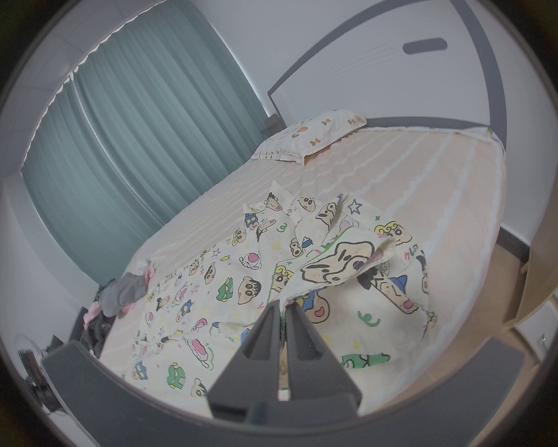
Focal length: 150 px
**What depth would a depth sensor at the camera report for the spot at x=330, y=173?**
The photo places the spot at x=330, y=173 at a depth of 38.2 cm.

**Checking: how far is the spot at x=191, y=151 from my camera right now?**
The spot at x=191, y=151 lies at roughly 130.0 cm from the camera.

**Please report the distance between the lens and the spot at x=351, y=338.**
In camera coordinates, the spot at x=351, y=338 has a depth of 10.5 cm.

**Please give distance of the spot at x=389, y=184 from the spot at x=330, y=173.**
The 3D distance between the spot at x=389, y=184 and the spot at x=330, y=173 comes to 16.6 cm.

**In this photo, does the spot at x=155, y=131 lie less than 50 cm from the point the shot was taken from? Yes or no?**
no

